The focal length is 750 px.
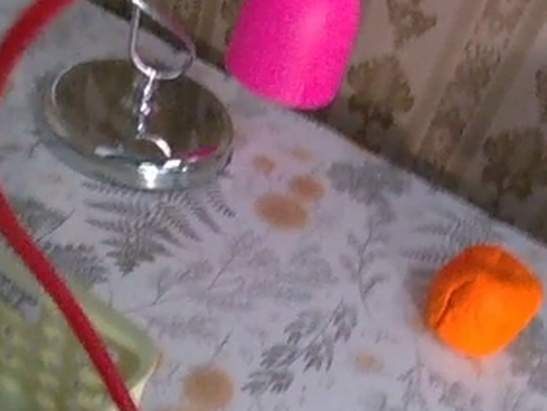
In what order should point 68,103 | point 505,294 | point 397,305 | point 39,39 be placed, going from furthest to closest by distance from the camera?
1. point 39,39
2. point 68,103
3. point 397,305
4. point 505,294

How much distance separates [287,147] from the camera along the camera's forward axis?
0.62 m

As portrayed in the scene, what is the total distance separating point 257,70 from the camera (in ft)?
1.67

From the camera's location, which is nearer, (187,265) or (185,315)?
(185,315)

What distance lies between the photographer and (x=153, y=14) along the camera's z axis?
48.9 centimetres

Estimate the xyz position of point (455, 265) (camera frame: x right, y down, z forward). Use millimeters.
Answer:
(118, 39, 482)

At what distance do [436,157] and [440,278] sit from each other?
0.764 feet

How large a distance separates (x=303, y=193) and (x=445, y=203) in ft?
0.42

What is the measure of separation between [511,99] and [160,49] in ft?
1.02

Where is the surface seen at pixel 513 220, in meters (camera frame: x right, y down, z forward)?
(0.222, 0.015, 0.689)

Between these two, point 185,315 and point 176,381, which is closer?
point 176,381

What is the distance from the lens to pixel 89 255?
1.523ft

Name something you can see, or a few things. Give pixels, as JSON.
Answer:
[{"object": "pink glass", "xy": [299, 6]}, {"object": "wire stand", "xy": [139, 112]}]

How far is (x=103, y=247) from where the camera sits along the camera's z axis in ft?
1.55

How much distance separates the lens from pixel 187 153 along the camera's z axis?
1.778 feet

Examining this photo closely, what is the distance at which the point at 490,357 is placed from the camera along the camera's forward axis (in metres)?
0.49

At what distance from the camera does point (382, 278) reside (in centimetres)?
52.1

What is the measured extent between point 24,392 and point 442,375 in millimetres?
249
